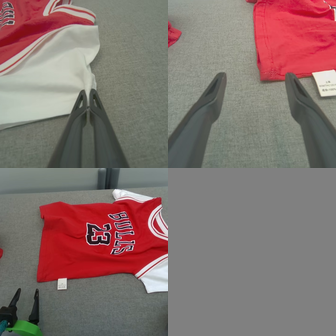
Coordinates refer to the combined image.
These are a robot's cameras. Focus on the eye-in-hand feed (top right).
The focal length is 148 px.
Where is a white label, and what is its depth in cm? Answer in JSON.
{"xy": [328, 83], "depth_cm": 15.7}
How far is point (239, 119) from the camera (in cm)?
14.0
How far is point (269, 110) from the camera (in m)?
0.146
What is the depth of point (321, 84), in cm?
15.7
